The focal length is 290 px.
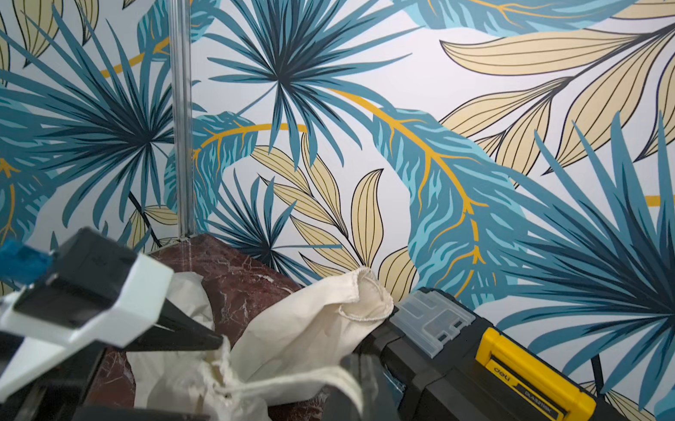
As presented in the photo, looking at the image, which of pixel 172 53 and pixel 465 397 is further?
pixel 172 53

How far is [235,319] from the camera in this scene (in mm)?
646

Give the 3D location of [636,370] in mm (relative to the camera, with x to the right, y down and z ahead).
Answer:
(510, 255, 463)

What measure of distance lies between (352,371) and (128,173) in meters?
0.874

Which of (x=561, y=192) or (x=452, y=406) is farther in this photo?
(x=561, y=192)

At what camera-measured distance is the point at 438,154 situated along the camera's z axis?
0.542 meters

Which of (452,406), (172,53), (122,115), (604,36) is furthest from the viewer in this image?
(172,53)

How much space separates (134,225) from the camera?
32.51 inches

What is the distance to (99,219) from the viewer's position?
74.9cm

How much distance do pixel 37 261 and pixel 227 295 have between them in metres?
0.608

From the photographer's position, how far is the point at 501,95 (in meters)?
0.469

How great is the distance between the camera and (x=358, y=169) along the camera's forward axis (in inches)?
24.75

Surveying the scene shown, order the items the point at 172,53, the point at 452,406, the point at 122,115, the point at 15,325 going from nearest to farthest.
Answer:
the point at 15,325, the point at 452,406, the point at 122,115, the point at 172,53

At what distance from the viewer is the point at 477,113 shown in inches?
19.37

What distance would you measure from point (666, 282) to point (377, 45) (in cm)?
60.6

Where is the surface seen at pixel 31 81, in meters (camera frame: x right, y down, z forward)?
(-0.562, -0.224, 0.574)

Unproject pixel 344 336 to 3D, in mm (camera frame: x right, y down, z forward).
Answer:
(12, 175, 435)

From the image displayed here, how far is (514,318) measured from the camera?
54.2cm

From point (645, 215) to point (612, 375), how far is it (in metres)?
0.275

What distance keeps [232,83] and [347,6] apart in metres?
0.340

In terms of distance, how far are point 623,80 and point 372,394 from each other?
1.843ft

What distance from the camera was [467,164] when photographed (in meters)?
0.520
